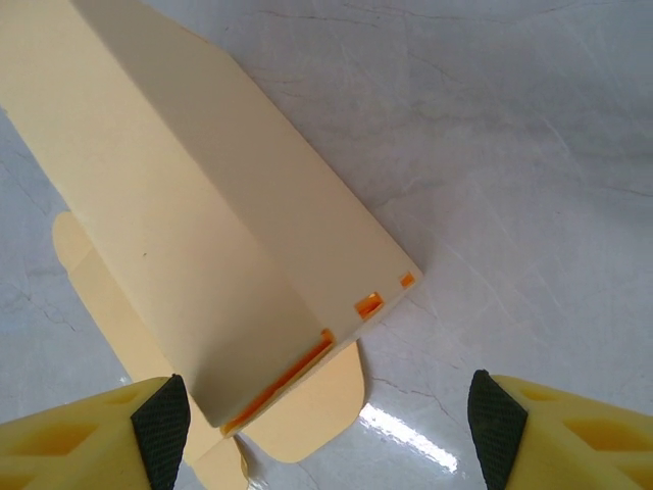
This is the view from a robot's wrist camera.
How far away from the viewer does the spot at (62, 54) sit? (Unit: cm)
10.6

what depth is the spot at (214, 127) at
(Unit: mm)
117

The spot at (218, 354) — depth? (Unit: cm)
9.4

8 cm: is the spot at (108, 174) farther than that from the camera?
Yes

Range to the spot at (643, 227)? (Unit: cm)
14.5

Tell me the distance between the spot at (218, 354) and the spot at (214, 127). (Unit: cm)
6.5

